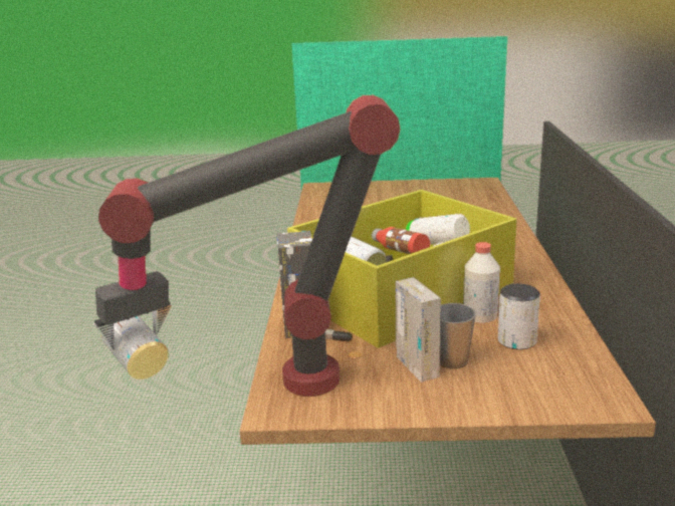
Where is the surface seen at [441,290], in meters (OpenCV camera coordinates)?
(0.213, 0.077, 1.448)

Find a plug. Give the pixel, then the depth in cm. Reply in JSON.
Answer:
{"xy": [339, 335], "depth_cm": 140.4}

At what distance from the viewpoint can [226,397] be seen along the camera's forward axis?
2588 mm

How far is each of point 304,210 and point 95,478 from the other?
104.9 cm

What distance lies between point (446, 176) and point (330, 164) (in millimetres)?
399

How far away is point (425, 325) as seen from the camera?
48.11 inches

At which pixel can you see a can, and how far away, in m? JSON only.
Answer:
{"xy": [138, 348], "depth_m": 1.165}

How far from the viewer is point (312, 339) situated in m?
1.21

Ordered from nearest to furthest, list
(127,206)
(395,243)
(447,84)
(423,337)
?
(127,206) → (423,337) → (395,243) → (447,84)

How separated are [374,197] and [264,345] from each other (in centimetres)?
97.3

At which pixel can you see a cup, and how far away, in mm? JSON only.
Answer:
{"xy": [455, 334], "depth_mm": 1261}

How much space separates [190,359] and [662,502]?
187.4 centimetres

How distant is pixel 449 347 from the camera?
50.30 inches

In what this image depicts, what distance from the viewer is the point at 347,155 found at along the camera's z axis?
111.0 cm

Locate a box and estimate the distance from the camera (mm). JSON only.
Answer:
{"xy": [418, 328], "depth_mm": 1233}

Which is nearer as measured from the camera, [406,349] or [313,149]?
[313,149]

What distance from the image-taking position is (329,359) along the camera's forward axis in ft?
4.20

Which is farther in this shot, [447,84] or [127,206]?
[447,84]

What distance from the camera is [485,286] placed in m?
1.43

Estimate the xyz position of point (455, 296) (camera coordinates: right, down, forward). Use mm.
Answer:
(247, 92, 1481)

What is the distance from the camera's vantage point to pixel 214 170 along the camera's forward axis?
3.521 feet
